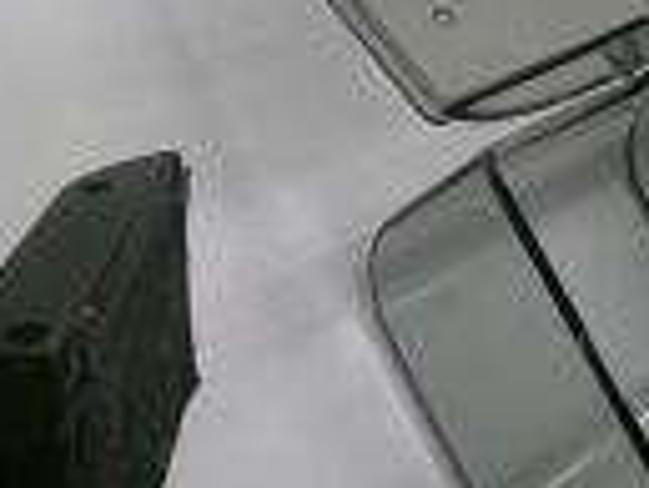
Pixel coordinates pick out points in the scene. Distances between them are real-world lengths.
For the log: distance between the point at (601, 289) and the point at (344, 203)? 0.049 m
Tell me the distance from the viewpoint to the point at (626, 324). 0.189 m
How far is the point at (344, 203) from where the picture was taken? 0.174 m
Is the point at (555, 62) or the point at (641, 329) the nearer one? The point at (555, 62)
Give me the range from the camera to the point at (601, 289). 0.189 m
